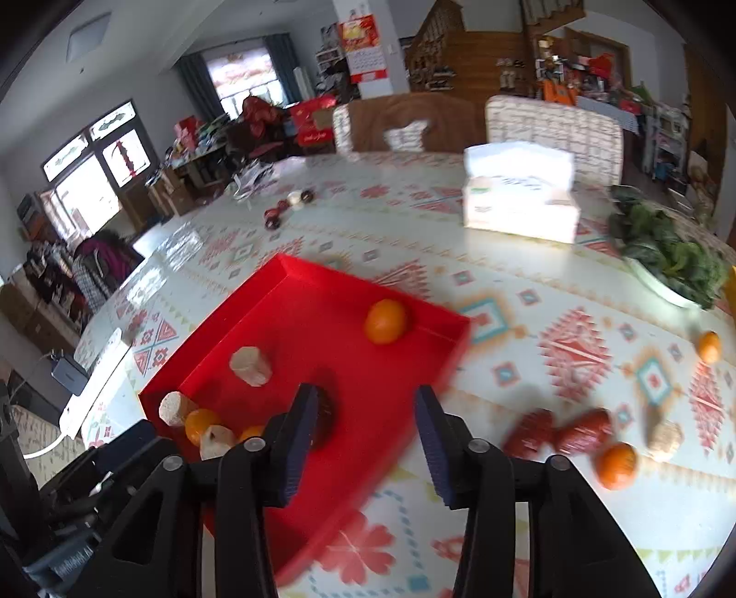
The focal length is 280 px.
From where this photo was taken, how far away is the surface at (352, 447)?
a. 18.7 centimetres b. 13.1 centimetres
a
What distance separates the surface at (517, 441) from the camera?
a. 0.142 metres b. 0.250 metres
a
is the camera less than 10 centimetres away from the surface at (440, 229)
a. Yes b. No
b
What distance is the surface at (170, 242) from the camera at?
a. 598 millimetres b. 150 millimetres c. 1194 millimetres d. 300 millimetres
a
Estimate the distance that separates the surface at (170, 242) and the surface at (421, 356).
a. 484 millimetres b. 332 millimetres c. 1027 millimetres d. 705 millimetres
d
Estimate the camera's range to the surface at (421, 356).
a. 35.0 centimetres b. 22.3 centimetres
b
